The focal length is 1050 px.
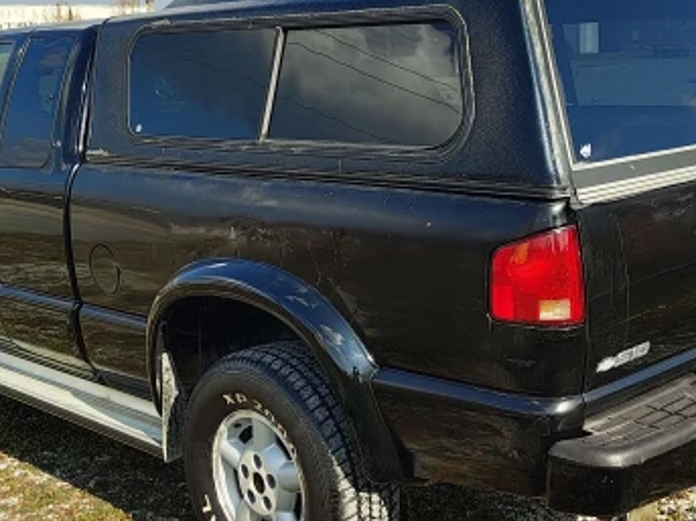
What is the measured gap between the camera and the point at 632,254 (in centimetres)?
281

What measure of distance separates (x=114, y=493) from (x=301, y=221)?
1780mm

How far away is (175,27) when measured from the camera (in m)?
3.83

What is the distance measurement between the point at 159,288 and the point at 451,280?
131 centimetres

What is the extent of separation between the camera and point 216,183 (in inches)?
137

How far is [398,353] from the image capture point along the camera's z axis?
2.94 metres

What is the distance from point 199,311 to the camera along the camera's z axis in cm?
365

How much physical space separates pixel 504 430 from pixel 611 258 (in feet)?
1.76

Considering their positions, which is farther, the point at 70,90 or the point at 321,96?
the point at 70,90

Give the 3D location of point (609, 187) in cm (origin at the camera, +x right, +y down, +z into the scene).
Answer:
(70, -20, 275)

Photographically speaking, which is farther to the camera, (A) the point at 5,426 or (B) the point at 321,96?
(A) the point at 5,426

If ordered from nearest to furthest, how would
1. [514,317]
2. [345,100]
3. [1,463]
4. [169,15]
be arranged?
[514,317], [345,100], [169,15], [1,463]

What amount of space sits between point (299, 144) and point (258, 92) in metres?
0.33

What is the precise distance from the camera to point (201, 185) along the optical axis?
3.53 metres

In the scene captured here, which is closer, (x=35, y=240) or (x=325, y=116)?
(x=325, y=116)

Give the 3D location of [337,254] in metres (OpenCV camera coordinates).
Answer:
(-0.03, -0.02, 3.05)

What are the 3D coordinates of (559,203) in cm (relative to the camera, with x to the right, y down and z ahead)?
(54, -15, 265)

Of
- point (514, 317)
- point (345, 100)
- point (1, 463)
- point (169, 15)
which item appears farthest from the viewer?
point (1, 463)

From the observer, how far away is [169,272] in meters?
3.64

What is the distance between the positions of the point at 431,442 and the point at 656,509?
1.21m

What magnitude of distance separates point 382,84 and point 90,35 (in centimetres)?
161

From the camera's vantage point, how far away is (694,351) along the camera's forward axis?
3097mm

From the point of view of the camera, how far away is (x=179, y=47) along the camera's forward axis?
381 centimetres
